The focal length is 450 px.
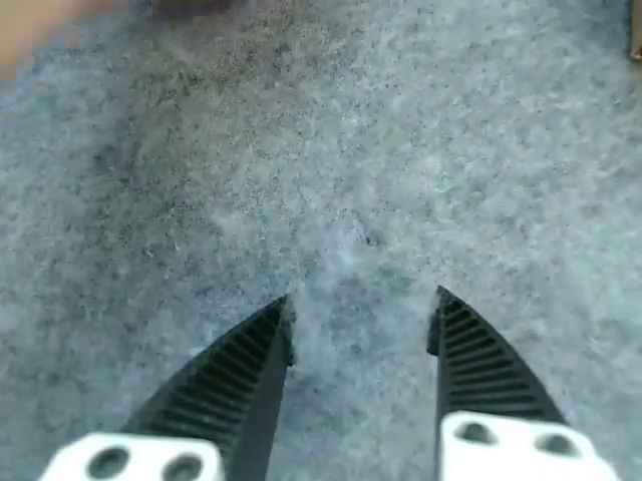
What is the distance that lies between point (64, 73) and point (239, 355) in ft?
0.440

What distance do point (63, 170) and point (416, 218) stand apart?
4.86 inches

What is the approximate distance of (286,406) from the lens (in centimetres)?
13.3

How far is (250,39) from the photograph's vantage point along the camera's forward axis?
0.163 m

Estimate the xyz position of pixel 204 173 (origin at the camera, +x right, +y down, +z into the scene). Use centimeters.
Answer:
(-3.9, -2.2, 15.3)

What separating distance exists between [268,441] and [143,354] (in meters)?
0.059

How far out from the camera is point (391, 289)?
13.7 cm

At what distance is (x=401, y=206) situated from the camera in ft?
0.468

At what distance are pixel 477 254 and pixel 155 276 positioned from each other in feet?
0.333

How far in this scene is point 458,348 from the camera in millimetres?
104

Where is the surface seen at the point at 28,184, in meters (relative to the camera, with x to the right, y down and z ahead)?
(-0.103, -0.019, 0.161)

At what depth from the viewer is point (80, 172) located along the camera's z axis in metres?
0.160

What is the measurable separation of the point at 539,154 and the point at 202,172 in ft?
0.356

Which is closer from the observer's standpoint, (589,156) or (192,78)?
(589,156)

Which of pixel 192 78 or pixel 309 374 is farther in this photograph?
pixel 192 78

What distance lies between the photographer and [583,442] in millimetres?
75

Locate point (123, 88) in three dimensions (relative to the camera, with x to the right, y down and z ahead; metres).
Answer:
(-0.071, -0.055, 0.165)

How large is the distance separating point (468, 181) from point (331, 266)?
0.165 feet

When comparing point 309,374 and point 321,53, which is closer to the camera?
point 309,374

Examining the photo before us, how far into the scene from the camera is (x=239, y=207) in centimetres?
14.9

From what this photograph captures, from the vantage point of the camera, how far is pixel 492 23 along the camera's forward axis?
15.3 cm
